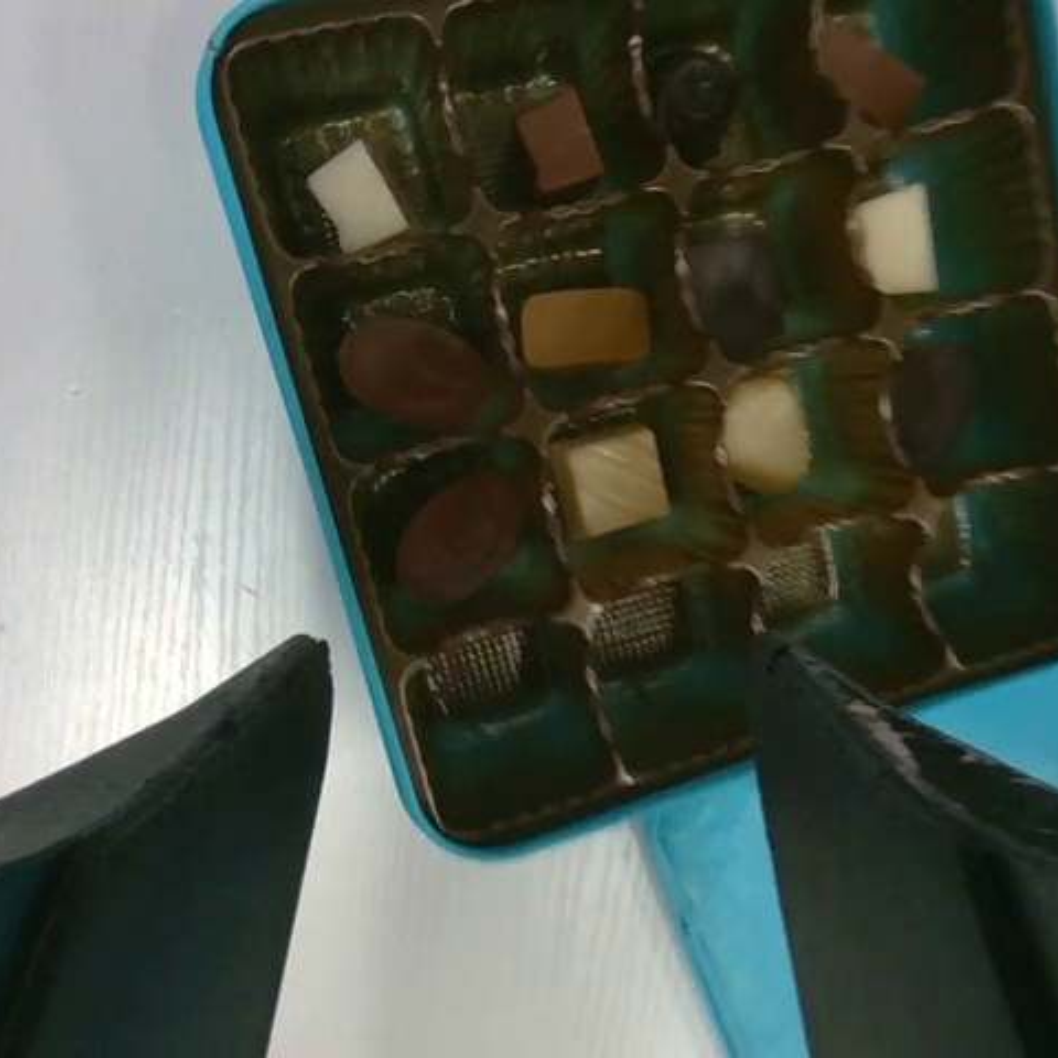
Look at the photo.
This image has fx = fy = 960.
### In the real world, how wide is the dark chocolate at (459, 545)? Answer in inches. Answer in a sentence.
The real width of the dark chocolate at (459, 545) is roughly 1.0 in.

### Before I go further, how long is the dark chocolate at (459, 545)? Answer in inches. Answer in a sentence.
Judging from the image, the dark chocolate at (459, 545) is about 1.5 in long.

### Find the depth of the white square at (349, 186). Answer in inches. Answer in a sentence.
In camera coordinates, the white square at (349, 186) has a depth of 8.0 in.

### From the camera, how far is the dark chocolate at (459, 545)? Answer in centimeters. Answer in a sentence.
The dark chocolate at (459, 545) lies at roughly 23.6 cm from the camera.

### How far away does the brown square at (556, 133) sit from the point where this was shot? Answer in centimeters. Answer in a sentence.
The depth of the brown square at (556, 133) is 20.9 cm.

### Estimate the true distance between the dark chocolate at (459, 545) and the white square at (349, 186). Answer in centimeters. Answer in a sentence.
From the dark chocolate at (459, 545) to the white square at (349, 186) it is 8.6 cm.

